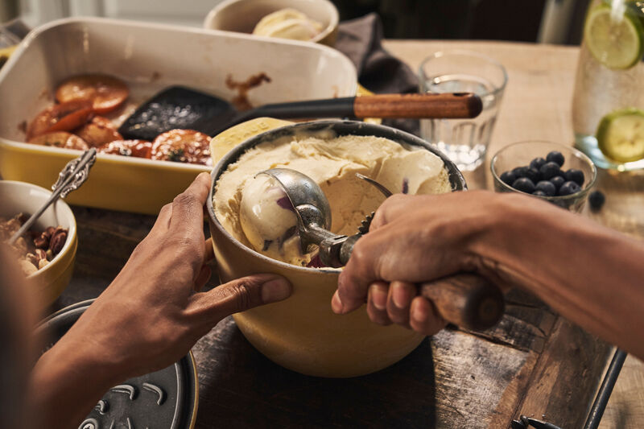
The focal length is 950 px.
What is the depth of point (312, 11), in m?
0.927
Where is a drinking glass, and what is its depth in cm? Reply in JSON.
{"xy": [462, 80], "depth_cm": 85.5}
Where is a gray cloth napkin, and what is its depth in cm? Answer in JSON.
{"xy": [376, 63], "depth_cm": 89.3}
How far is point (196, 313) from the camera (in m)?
0.540
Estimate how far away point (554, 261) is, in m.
0.470
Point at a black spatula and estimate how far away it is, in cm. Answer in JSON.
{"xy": [224, 112], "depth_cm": 83.6}
